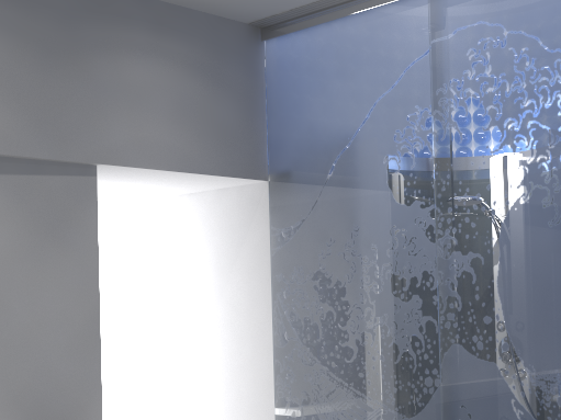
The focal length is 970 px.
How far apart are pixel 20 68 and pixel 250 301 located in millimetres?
1617

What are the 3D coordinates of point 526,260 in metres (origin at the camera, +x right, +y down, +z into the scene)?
(0.93, 0.19, 3.62)

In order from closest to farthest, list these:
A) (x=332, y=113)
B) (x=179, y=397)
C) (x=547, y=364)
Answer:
(x=547, y=364) < (x=332, y=113) < (x=179, y=397)

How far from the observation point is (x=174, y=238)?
17.4ft

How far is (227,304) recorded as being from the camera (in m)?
4.95

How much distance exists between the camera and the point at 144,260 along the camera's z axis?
18.0ft

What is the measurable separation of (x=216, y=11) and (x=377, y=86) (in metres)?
0.86

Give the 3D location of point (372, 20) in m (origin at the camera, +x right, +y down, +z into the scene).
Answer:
(0.40, -0.82, 4.28)

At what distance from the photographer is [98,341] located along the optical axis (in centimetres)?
403

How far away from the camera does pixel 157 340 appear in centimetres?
536

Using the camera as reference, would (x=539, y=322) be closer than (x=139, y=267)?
Yes

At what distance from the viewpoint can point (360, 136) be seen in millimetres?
4301

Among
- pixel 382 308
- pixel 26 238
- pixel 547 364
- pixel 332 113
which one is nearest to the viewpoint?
pixel 547 364

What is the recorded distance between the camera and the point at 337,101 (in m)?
4.41

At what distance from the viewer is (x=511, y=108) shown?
12.2 ft

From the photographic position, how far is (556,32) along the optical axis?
358cm

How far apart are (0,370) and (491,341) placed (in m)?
1.88

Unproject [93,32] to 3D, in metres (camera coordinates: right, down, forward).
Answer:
(-0.76, -0.73, 4.12)

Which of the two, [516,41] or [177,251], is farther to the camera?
[177,251]

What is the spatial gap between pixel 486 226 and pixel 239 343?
63.5 inches

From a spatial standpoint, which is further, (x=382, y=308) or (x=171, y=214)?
(x=171, y=214)

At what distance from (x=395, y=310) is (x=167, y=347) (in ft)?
5.43

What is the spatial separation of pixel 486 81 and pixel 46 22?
5.73 feet
